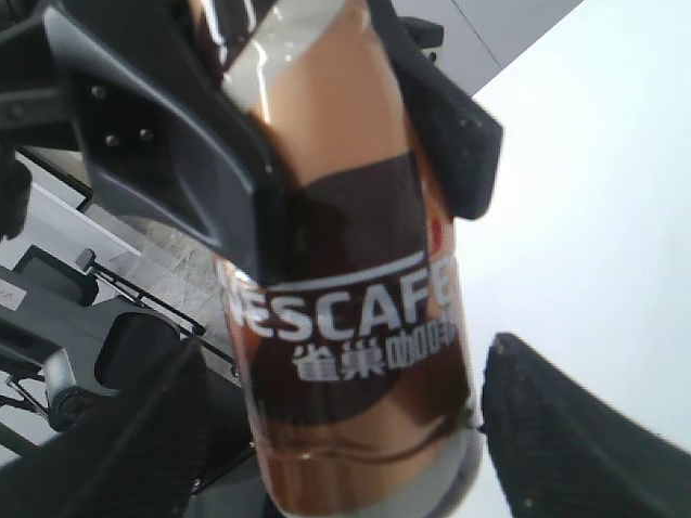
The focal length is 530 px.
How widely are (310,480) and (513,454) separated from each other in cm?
4.1

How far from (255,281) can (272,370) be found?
0.066 feet

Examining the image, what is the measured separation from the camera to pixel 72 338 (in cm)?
50.1

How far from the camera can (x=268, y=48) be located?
0.315 feet

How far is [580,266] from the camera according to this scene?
40.5 centimetres

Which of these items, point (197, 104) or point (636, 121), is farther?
point (636, 121)

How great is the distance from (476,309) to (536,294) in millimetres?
53

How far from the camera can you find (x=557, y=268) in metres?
0.42

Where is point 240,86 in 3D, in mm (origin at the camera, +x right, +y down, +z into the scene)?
(-20, -32, 98)

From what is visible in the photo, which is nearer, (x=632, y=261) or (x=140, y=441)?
(x=140, y=441)

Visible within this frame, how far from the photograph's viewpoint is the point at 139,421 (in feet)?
0.28

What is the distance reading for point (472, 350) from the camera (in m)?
0.43

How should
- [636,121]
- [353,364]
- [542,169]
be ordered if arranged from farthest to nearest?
1. [542,169]
2. [636,121]
3. [353,364]

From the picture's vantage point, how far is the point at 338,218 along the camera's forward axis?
0.329 feet

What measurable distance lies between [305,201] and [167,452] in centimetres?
5.1

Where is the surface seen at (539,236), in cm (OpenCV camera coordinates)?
(16.4, -1.9, 45.0)

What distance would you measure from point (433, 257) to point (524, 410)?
0.03m

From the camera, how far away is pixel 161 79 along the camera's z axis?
0.10m

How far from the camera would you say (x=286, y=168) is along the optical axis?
3.86 inches

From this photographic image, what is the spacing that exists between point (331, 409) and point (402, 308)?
2.5 centimetres

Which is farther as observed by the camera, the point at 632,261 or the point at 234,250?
the point at 632,261

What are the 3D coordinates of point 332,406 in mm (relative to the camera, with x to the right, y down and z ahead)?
(-3, 30, 109)

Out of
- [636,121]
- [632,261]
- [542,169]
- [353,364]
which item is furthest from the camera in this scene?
[542,169]
